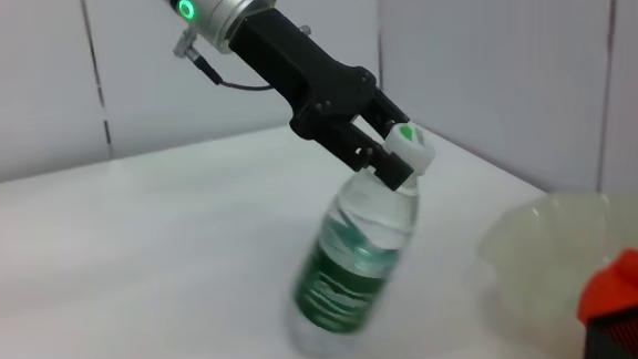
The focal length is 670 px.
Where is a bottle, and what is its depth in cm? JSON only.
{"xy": [370, 219], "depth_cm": 44.2}
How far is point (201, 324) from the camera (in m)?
0.54
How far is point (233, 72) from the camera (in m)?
0.93
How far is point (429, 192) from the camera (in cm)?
74.0
